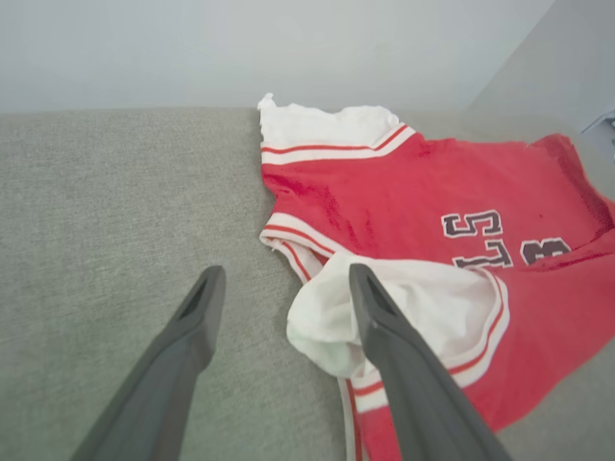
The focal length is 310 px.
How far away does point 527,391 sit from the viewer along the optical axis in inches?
7.88

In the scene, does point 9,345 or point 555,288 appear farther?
point 555,288

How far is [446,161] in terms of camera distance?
1.030 ft

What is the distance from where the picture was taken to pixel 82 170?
0.632ft

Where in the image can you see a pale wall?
(139, 50)

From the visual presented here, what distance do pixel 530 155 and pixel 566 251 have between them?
0.14 m

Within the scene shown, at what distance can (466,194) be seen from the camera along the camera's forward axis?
293 millimetres

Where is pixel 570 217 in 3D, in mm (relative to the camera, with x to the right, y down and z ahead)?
(271, -14, 329)

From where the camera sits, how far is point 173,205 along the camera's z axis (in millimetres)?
195

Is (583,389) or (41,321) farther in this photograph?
(583,389)

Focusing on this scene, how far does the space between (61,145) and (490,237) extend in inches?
13.01

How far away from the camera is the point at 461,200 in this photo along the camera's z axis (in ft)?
0.94

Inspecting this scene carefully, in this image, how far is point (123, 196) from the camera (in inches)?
7.47

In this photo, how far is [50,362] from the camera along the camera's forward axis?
13.4 cm

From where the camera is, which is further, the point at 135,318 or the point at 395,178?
the point at 395,178

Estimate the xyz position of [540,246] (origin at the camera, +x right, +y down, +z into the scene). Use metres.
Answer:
(0.208, 0.014, 0.285)

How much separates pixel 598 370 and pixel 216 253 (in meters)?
0.29

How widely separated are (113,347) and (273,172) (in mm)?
150

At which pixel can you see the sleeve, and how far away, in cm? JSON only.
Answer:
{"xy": [434, 301], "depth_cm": 18.7}
